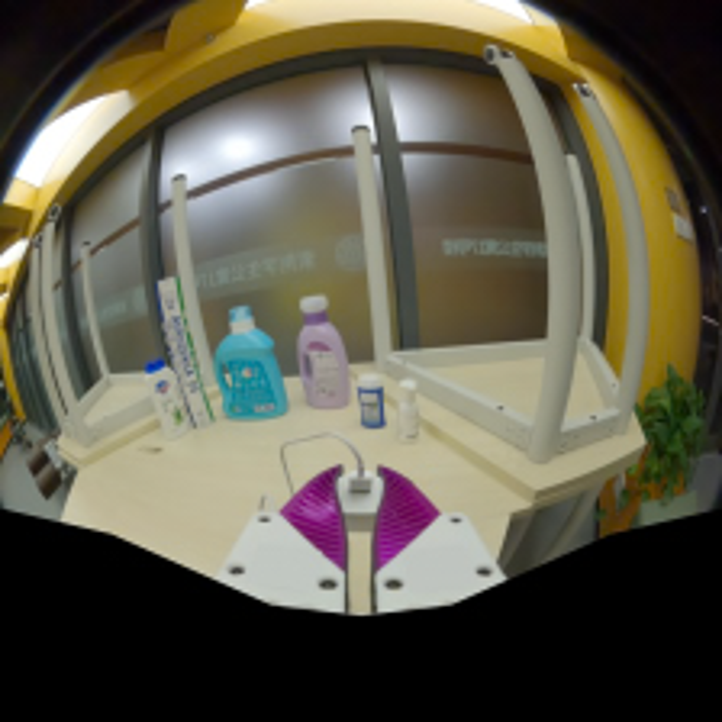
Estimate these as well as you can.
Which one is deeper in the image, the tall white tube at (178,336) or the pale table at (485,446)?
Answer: tall white tube
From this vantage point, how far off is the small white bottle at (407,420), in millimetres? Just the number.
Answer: 514
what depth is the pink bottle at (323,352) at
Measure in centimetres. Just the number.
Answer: 64.7
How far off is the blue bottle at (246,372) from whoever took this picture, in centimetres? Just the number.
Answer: 63.6
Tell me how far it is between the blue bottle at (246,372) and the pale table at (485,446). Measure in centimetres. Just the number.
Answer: 54.1
